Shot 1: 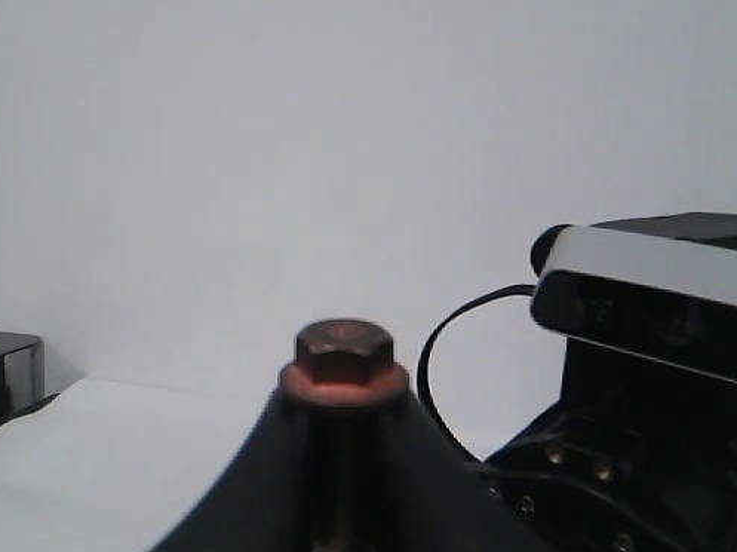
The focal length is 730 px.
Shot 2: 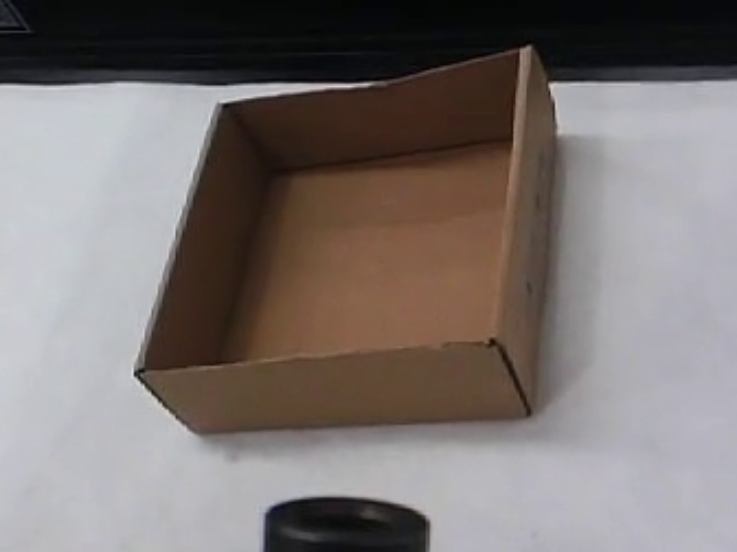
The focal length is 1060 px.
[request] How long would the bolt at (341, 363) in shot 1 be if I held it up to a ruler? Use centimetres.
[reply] 1.5
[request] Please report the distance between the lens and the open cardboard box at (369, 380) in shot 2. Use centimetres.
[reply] 38.9
